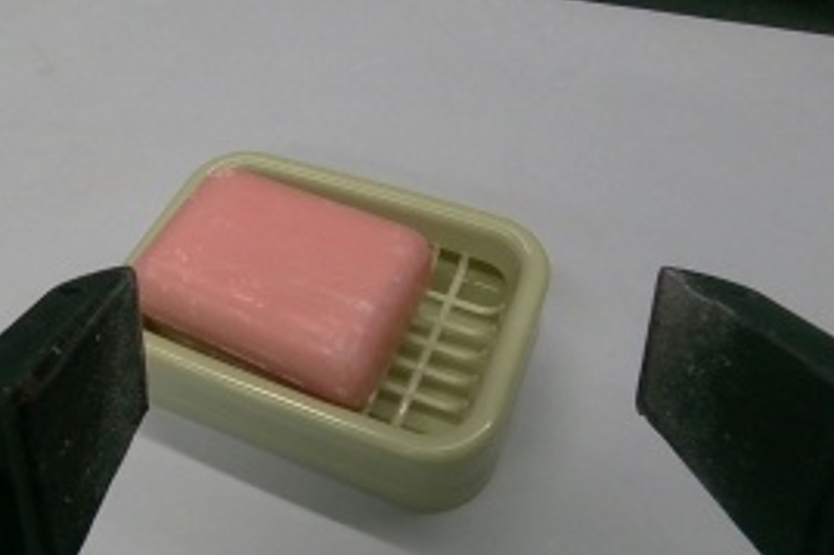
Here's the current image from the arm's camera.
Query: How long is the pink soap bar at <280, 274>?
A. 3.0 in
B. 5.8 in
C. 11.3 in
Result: A. 3.0 in
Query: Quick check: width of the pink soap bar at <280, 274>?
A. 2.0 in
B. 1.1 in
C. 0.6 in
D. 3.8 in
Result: A. 2.0 in
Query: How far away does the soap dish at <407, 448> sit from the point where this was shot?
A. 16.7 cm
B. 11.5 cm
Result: A. 16.7 cm
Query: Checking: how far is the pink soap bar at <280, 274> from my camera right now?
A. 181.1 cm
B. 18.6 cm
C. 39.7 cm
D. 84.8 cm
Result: B. 18.6 cm
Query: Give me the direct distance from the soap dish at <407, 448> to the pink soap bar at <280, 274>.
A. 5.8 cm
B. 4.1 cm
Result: A. 5.8 cm
